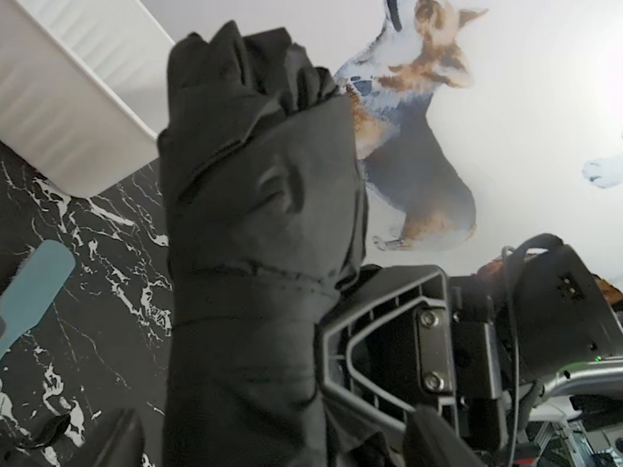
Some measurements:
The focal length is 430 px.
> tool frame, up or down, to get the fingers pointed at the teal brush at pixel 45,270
down
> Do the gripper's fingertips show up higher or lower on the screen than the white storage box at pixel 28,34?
lower
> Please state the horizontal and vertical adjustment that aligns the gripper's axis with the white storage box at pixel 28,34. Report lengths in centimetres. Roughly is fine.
19 cm to the left, then 4 cm up
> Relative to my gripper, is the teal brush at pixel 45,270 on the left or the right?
left
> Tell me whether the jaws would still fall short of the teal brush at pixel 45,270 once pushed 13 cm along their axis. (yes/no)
yes
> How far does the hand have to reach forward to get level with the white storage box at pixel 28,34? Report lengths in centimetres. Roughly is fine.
28 cm
